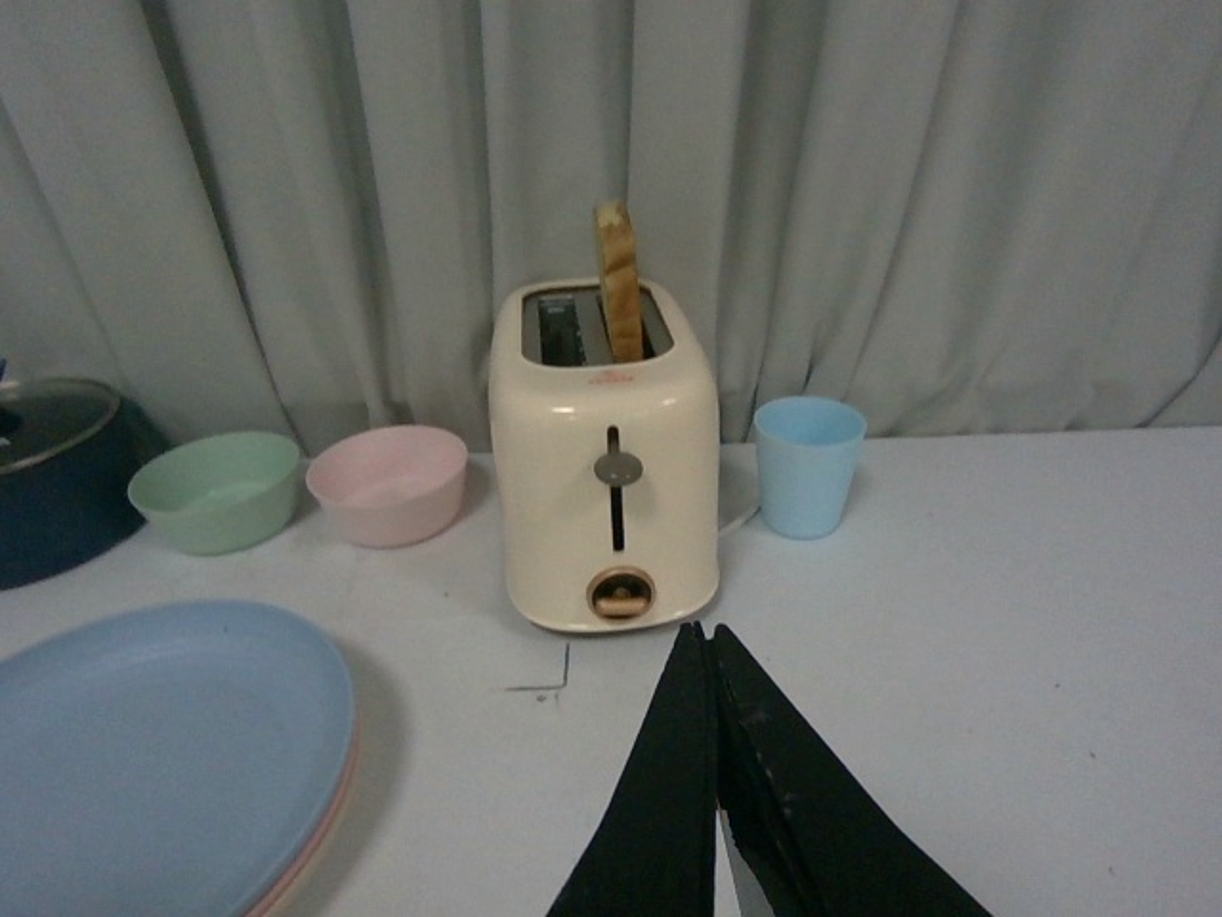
Which way, left or right, should the toaster be dragged across the image to reach the pot @ x=69, y=457?
Left
is the toaster more than 9 cm across
Yes
right or left: to end up in the horizontal centre of the frame, which way does the light blue round matte plate @ x=176, y=736 move?
Right
To get the pot @ x=69, y=457 onto the light blue round matte plate @ x=176, y=736, is the required image direction down or up?
Down
In the image, to move the toaster to the light blue round matte plate @ x=176, y=736, is the direction down or up?
Down
